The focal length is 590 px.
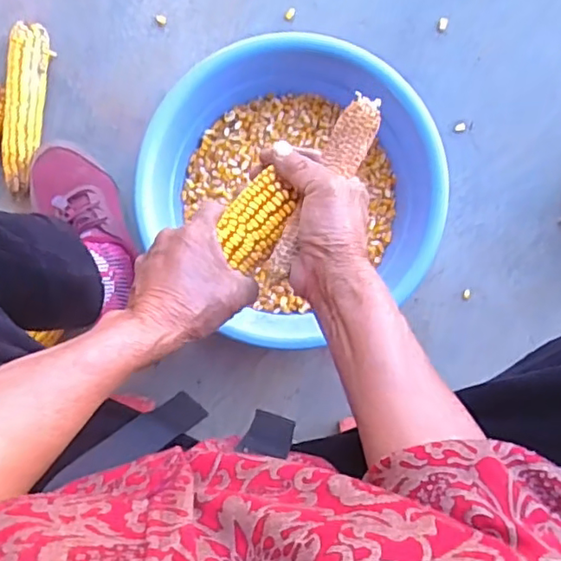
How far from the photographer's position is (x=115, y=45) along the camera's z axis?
69.8cm

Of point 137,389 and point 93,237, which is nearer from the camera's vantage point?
point 93,237

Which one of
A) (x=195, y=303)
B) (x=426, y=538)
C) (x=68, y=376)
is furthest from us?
(x=195, y=303)

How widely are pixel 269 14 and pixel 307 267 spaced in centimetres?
41.3

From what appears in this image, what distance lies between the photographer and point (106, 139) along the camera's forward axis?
27.24 inches

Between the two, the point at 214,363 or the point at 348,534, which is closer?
the point at 348,534

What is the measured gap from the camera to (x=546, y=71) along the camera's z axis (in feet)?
2.246

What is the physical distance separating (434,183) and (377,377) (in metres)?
0.290

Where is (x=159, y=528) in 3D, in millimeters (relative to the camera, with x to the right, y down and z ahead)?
(-45, 93, 221)

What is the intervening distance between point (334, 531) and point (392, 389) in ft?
0.505

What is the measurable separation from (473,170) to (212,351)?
0.375 metres

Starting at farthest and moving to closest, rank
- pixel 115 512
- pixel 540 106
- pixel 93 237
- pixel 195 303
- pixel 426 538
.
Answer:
pixel 540 106
pixel 93 237
pixel 195 303
pixel 115 512
pixel 426 538

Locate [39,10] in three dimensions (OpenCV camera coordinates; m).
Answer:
(-0.288, -0.322, 0.701)

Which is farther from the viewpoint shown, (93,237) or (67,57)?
(67,57)

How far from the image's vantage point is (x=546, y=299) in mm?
696

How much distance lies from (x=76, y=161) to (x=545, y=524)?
573mm

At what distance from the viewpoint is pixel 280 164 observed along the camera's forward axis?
0.431 meters

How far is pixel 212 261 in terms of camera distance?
430mm

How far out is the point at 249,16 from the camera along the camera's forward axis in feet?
2.271

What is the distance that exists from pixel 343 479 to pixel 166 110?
0.443 meters

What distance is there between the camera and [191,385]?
0.709 m

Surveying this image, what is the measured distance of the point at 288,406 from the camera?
712 mm

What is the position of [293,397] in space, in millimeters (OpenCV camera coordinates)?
(16, 142, 710)
